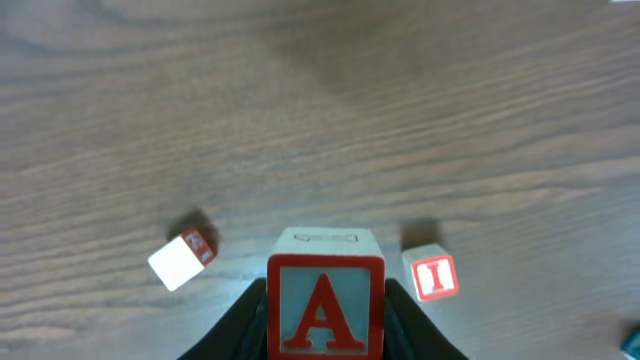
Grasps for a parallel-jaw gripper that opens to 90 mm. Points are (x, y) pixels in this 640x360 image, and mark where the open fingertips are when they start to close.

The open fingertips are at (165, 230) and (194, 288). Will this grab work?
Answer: Yes

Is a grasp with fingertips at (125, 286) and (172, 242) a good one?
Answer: No

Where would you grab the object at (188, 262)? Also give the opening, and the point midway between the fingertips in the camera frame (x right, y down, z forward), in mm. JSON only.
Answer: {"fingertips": [[169, 208], [211, 296]], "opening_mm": 79, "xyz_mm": [-106, 58, 259]}

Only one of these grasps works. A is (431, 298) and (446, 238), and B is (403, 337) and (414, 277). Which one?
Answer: A

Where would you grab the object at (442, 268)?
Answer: [[392, 275], [457, 259]]

